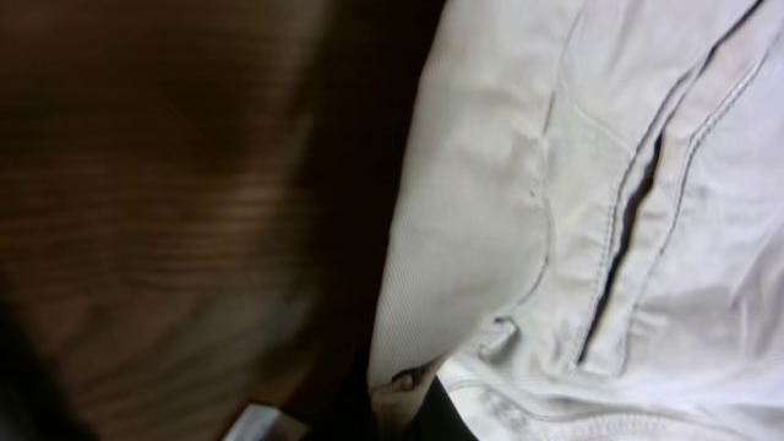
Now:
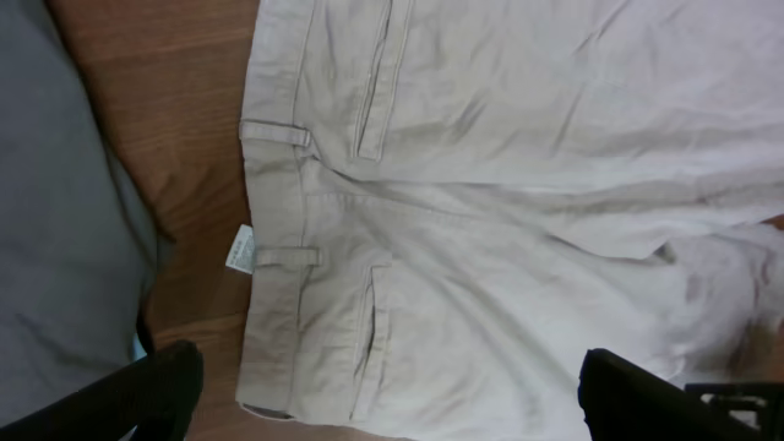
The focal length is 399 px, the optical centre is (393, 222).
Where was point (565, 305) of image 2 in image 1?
out of view
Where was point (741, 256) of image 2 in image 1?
out of view
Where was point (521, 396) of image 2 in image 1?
out of view
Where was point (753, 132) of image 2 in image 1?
out of view
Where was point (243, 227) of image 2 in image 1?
[256, 408]
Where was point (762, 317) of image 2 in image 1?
out of view
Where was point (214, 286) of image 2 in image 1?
out of view
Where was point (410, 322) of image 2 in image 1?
out of view
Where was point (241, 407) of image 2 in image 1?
out of view
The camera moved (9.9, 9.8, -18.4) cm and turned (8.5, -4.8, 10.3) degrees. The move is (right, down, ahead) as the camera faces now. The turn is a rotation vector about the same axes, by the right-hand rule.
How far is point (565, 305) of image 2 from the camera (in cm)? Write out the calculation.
Same point in image 1: out of view, so can't triangulate
Depth ≈ 38.6 cm
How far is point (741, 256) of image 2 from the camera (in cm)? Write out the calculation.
Same point in image 1: out of view, so can't triangulate
Depth ≈ 41.3 cm
